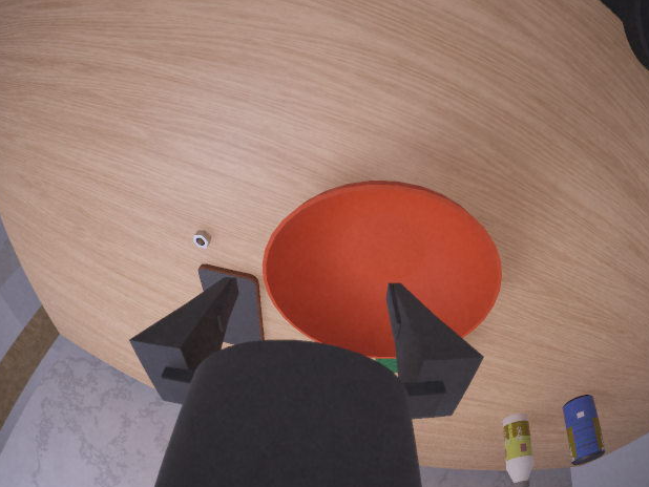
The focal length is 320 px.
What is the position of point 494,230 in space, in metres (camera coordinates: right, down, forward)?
(0.144, -0.011, 0.245)

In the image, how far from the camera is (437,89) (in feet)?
0.615

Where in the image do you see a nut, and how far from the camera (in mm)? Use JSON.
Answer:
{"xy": [202, 238], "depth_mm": 301}

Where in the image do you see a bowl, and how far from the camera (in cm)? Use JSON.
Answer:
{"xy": [373, 250], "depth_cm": 27.7}

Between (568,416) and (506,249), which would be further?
(568,416)

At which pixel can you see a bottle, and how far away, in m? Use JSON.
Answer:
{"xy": [518, 449], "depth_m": 0.405}

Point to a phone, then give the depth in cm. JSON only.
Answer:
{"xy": [245, 306], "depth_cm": 35.7}

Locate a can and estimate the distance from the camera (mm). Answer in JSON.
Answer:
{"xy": [583, 429], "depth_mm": 352}

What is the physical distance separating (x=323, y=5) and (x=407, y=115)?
3.73 inches

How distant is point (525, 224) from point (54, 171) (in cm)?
52.3

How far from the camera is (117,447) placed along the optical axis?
0.593 meters

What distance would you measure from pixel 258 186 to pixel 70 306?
58.6cm

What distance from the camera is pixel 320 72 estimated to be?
0.195 metres

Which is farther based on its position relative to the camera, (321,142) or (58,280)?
(58,280)

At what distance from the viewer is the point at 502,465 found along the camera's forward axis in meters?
0.710

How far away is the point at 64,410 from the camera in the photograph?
1.938 feet

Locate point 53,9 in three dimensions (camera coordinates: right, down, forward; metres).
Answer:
(-0.266, -0.227, 0.168)

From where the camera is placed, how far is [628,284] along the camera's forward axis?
0.245 m

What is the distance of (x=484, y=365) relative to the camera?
36.9 cm

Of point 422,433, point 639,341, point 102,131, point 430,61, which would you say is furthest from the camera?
point 422,433

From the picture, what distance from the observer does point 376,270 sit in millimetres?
291

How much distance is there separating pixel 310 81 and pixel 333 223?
0.378 feet
